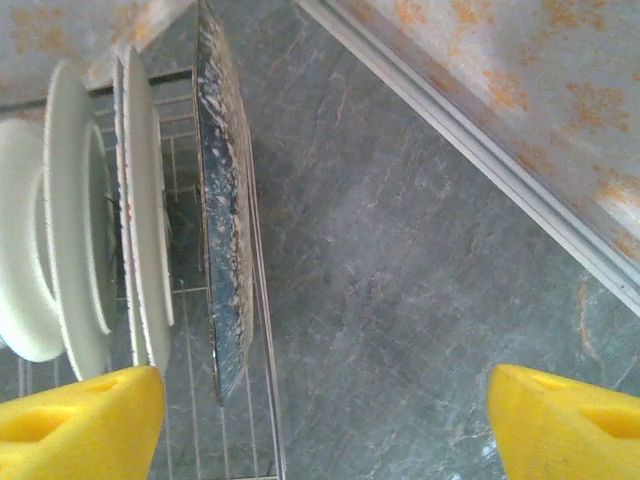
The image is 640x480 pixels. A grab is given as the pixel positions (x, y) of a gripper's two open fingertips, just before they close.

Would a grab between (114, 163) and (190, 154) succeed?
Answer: Yes

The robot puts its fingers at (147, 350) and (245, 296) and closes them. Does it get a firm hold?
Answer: No

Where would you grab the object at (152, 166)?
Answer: [[116, 205], [189, 187]]

